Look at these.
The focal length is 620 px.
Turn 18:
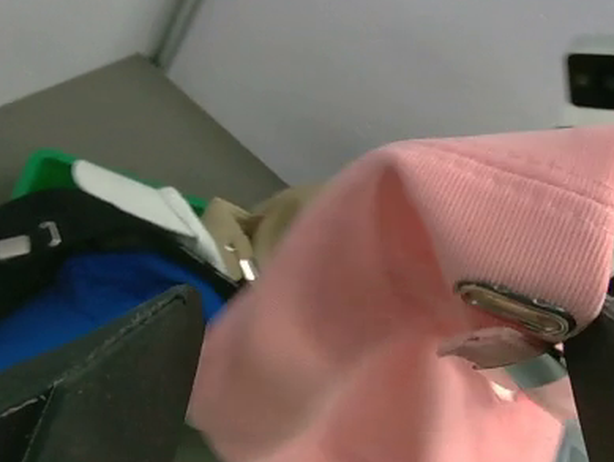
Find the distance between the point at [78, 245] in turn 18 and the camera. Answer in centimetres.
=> 58.2 cm
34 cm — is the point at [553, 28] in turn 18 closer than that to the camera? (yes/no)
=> No
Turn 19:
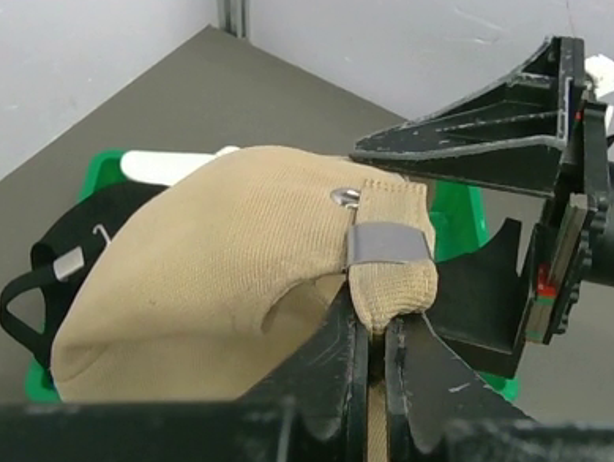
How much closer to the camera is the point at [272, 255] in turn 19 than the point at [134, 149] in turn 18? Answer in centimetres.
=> 64.5 cm
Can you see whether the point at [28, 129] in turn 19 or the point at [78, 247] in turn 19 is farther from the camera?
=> The point at [28, 129] in turn 19
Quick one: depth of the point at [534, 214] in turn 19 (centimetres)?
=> 67.3 cm
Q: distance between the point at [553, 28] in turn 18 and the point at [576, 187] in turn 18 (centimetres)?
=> 62.5 cm
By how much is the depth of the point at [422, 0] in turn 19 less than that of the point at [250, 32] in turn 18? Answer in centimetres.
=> 17.6 cm
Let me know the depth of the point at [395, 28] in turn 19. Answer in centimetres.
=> 71.1 cm
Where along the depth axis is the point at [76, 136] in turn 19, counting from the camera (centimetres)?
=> 69.4 cm
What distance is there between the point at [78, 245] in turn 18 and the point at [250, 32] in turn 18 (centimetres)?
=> 40.5 cm
